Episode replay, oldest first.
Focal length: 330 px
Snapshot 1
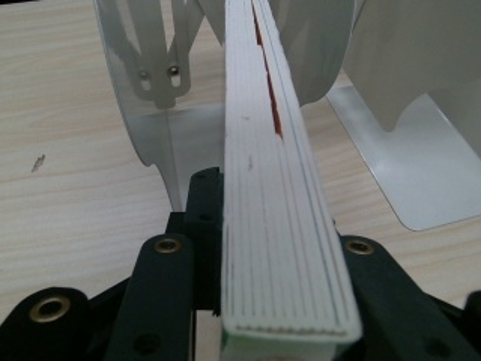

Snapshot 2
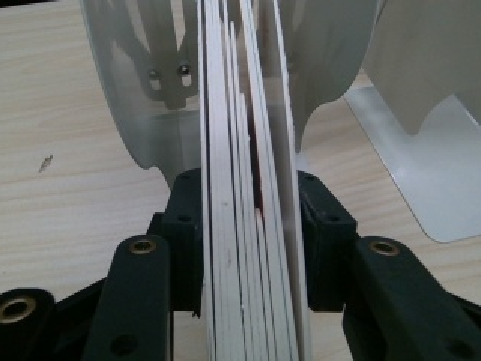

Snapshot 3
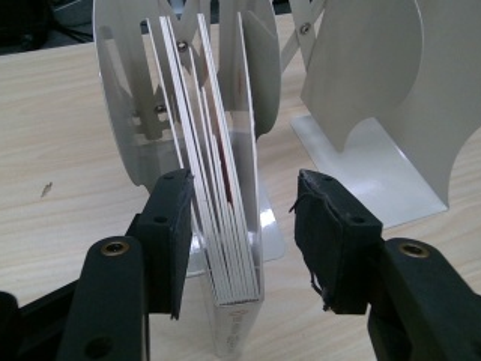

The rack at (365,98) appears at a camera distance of 23.5 centimeters.
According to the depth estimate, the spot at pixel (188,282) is 23.2 centimeters from the camera.
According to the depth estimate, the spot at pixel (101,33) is 12.3 centimeters from the camera.
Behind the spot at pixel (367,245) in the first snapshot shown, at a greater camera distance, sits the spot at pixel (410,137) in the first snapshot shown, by 18.2 centimeters.
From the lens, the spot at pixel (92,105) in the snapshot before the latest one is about 25.7 centimeters away.
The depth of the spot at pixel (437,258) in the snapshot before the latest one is 20.1 centimeters.
